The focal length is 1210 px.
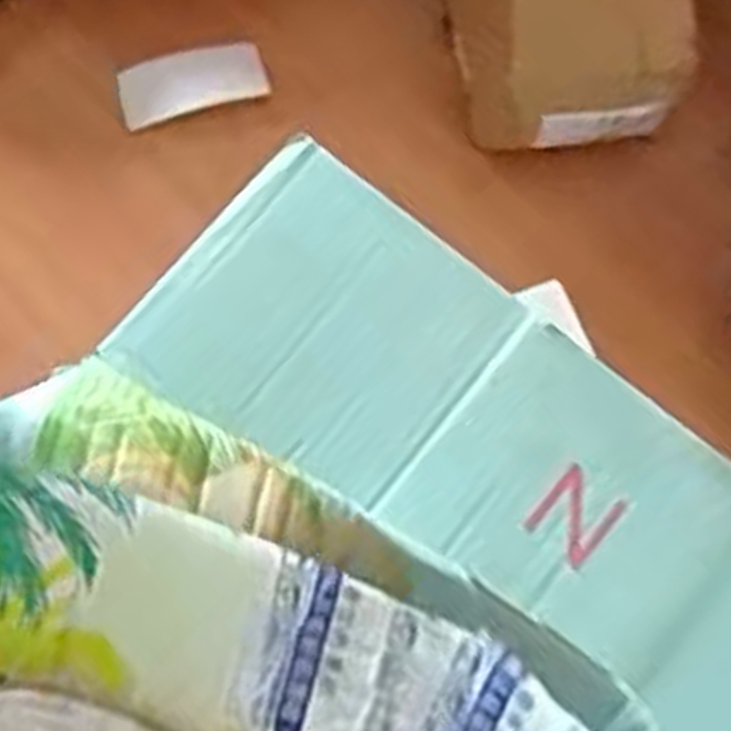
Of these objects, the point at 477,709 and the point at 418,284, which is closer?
the point at 477,709

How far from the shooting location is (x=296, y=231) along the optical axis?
629mm

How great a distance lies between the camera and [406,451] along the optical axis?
624 millimetres

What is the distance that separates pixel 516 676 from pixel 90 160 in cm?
91.5

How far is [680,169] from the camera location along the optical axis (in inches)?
48.81

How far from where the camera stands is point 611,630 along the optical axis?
1.985 feet

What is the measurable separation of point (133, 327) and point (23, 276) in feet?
1.93

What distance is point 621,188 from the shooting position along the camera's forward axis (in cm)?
125.3

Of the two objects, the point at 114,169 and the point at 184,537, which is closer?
the point at 184,537

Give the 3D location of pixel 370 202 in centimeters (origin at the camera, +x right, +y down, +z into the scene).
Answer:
(0.3, -8.4, 62.5)

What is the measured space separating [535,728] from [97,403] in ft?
0.74

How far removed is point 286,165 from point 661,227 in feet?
2.26

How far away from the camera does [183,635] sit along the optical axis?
16.64 inches

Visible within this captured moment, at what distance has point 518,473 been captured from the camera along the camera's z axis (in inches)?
24.28

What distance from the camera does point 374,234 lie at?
628 millimetres

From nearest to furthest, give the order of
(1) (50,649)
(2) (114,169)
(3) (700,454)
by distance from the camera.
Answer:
(1) (50,649) → (3) (700,454) → (2) (114,169)

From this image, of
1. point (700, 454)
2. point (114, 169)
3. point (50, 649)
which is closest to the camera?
point (50, 649)

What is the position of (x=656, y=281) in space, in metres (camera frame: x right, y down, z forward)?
(0.275, -0.085, 1.228)

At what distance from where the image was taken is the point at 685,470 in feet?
1.99

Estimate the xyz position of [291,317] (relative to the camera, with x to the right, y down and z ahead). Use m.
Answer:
(-0.038, -0.025, 0.628)

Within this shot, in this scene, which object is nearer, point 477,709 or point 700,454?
point 477,709

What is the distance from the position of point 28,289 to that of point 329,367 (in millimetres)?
613

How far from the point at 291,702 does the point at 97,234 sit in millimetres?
846
